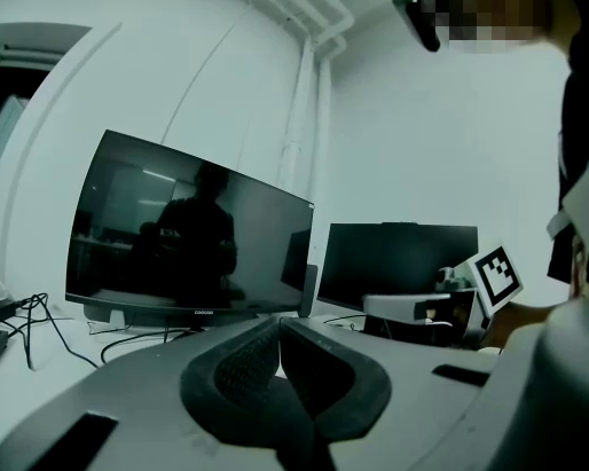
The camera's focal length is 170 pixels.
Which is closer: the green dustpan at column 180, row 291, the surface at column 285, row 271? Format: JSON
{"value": null}
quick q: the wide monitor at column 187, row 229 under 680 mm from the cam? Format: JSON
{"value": true}
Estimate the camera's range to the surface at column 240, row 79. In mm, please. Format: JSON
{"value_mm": 655}
